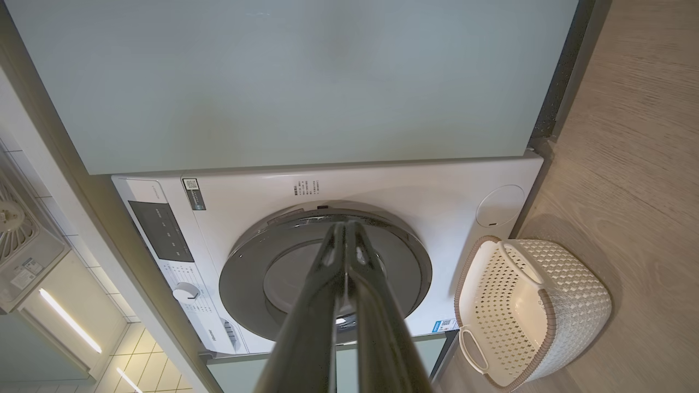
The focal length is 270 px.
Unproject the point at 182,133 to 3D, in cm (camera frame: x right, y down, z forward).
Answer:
(-25.5, -9.3, 41.1)

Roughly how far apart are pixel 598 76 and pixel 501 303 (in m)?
0.53

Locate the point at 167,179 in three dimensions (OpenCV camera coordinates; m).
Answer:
(-0.304, -0.023, 0.448)

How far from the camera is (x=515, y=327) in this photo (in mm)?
633

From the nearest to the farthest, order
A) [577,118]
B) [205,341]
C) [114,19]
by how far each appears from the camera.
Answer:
[114,19], [577,118], [205,341]

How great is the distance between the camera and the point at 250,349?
0.76 m

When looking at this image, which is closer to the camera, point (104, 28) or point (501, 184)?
point (104, 28)

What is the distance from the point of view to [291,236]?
0.51 m

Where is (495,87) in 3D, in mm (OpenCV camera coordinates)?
(244, -176, 439)

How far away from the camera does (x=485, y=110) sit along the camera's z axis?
458 millimetres

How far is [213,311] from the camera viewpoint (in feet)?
2.13

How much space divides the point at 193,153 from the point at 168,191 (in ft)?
0.30

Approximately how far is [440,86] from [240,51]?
30.3 cm

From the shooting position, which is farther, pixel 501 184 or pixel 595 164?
pixel 501 184

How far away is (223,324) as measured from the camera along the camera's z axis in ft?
2.25

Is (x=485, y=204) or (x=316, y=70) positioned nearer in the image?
(x=316, y=70)

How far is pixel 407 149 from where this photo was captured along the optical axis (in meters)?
0.48

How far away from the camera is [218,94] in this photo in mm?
391

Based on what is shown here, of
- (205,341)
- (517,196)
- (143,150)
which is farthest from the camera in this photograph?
(205,341)

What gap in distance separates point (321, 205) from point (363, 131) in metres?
0.16

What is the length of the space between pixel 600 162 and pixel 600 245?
14.3cm

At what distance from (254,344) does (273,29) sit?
778 mm

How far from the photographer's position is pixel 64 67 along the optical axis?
1.108ft
